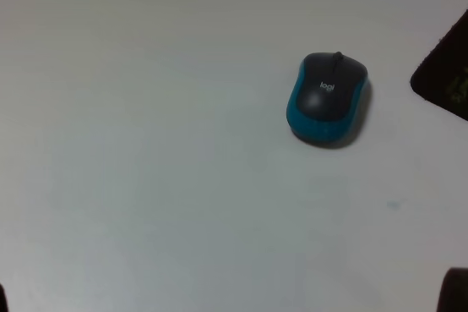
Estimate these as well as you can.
**need width of the mouse
I need it in inches.**
2.1 inches

**Figure out the length of the mouse. I need it in inches.**
3.1 inches

